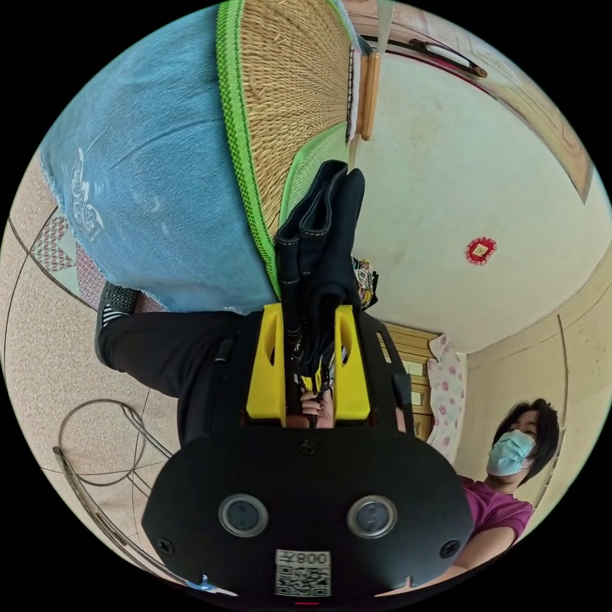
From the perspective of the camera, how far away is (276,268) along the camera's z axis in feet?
0.653
